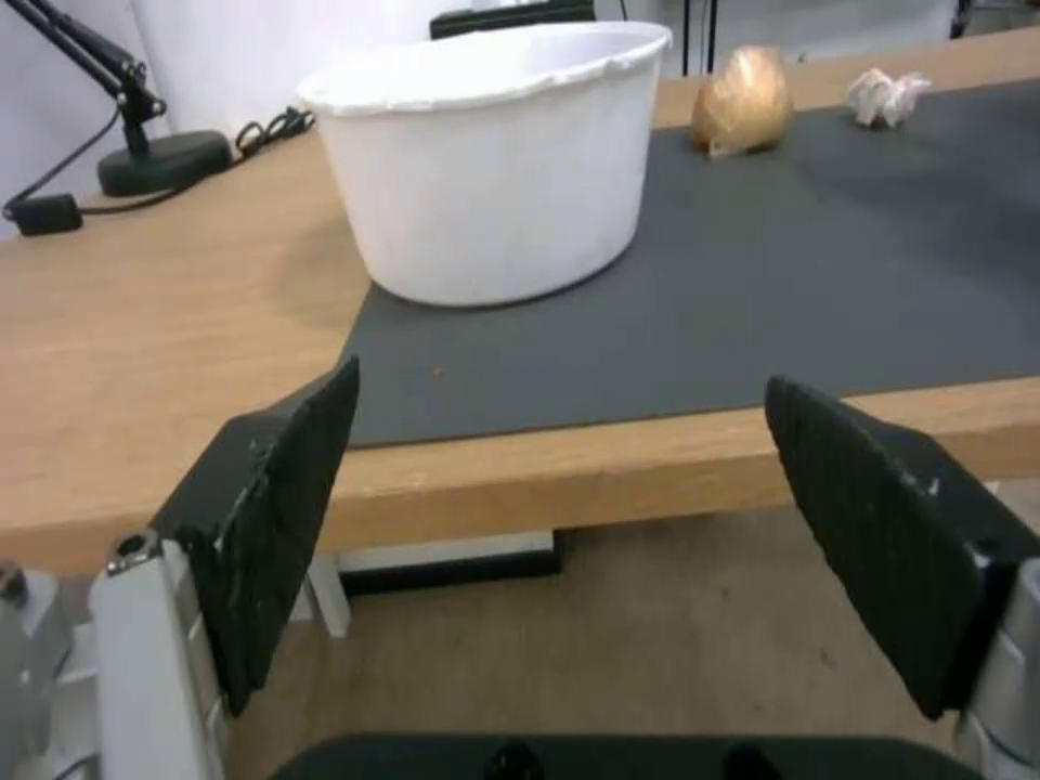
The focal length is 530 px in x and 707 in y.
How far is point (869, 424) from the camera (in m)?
0.097
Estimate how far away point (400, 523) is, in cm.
21.7
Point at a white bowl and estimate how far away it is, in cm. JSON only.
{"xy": [485, 150], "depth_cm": 24.3}
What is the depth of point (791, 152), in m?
0.438
